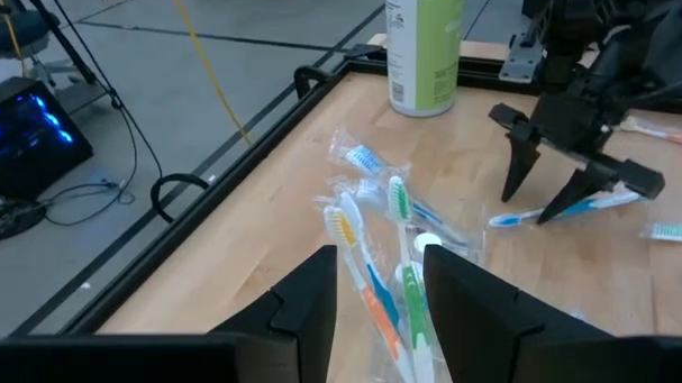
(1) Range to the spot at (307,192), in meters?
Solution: 0.494 meters
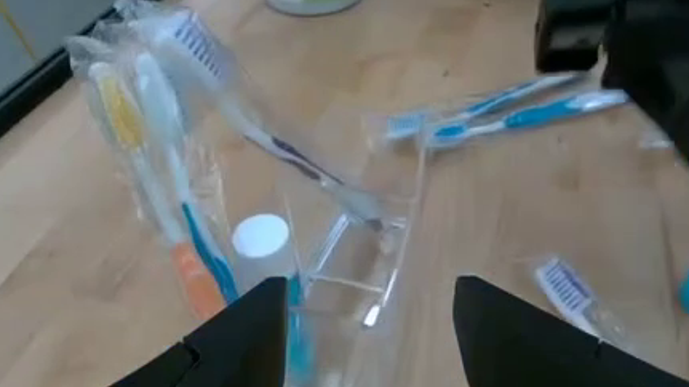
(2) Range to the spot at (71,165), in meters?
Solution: 0.384 meters
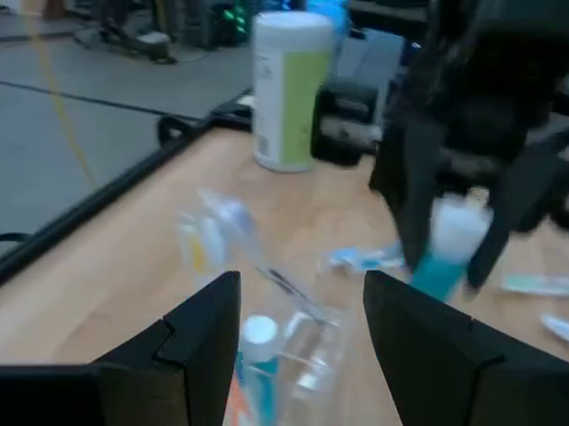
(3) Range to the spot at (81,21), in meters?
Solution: 4.731 meters
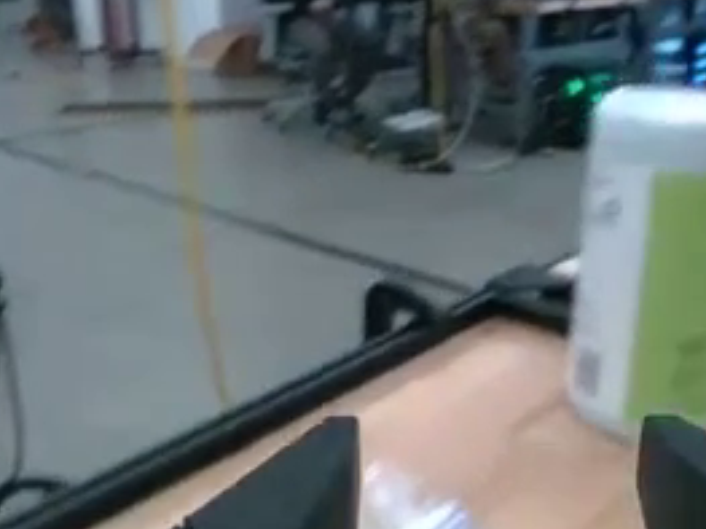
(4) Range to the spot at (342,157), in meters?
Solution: 4.825 meters
